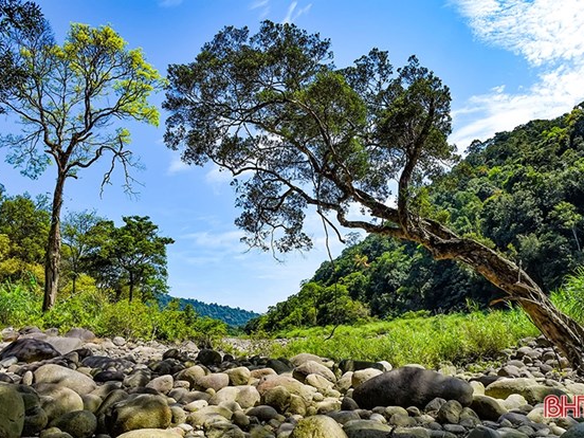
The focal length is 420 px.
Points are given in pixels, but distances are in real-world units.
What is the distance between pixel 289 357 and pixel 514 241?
3061 cm

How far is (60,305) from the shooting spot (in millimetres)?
11656

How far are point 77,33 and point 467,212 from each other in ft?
119

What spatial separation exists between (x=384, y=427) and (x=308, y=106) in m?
5.63

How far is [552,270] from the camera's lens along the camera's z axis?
29.3 m

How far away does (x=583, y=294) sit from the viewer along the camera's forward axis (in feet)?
28.5

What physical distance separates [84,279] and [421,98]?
984 inches

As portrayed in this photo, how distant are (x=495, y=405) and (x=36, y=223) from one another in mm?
27235

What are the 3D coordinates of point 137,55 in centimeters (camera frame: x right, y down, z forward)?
(-547, -577, 1489)

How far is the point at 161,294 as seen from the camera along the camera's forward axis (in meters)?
28.1

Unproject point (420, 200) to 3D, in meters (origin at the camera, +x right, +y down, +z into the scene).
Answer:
(2.15, -0.31, 7.12)

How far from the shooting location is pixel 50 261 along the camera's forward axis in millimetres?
12173

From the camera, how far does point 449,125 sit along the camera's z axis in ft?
25.9

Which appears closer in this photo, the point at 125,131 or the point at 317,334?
the point at 317,334

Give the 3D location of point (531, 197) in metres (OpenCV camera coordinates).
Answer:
(19.20, -1.74, 34.13)

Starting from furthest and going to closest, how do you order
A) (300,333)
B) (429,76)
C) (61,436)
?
(300,333), (429,76), (61,436)

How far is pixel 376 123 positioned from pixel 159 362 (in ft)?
18.9

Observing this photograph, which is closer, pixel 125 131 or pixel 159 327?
pixel 159 327

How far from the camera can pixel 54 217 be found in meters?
12.5

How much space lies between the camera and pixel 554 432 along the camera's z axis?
3.26 m

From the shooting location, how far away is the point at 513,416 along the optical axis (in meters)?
3.60

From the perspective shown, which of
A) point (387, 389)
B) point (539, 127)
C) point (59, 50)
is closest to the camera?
point (387, 389)

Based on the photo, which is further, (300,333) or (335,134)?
(300,333)
